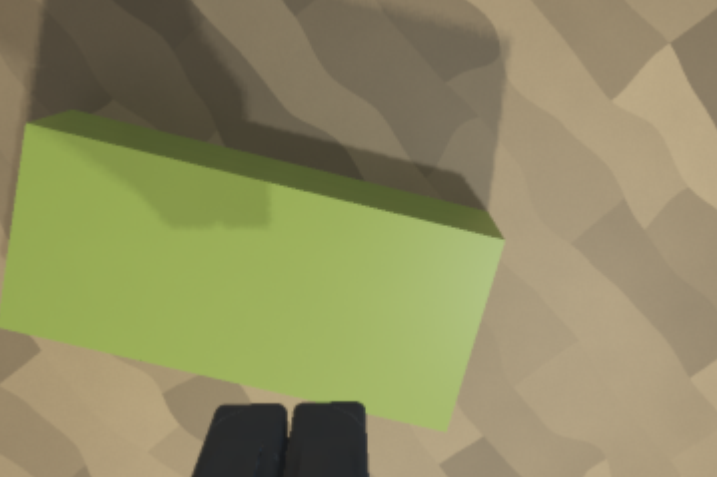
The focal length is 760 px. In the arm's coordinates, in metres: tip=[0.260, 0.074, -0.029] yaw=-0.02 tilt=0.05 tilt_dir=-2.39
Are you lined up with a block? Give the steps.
Block: pixel (246, 268)
Spot straight below the gripper: (322, 298)
Gap right in the image ≈ -0.018 m
Gap up in the image ≈ 0.008 m
Image right, in the arm's axes = (cos(yaw), sin(yaw)) = (cos(-0.02), sin(-0.02)) = (1.000, -0.020)
Image up, in the arm's axes = (-sin(yaw), cos(yaw)) = (0.020, 1.000)
Move = gap right × image right + gap up × image up = -0.018 × (1.000, -0.020) + 0.008 × (0.020, 1.000) = (-0.018, 0.008) m
Goal = tip + move = (0.260, 0.074) + (-0.018, 0.008) = (0.242, 0.082) m
Distance to move = √((-0.018)² + 0.008²) = 0.01970 m
Lined up (within 0.02 m)? 0.01970 < 0.02, so yes
